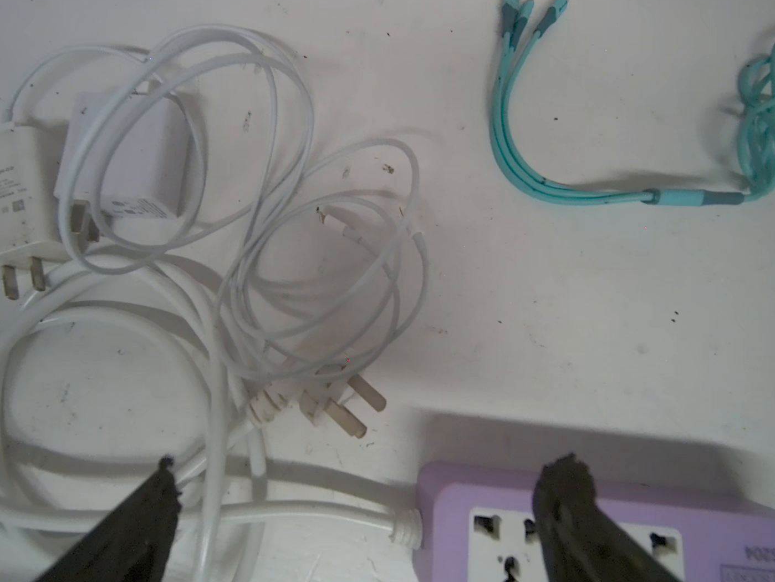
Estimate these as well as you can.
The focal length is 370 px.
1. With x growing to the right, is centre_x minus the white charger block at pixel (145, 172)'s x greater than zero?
Yes.
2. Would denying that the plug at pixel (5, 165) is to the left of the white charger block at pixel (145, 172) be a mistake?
Yes.
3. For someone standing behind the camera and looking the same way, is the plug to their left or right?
Left.
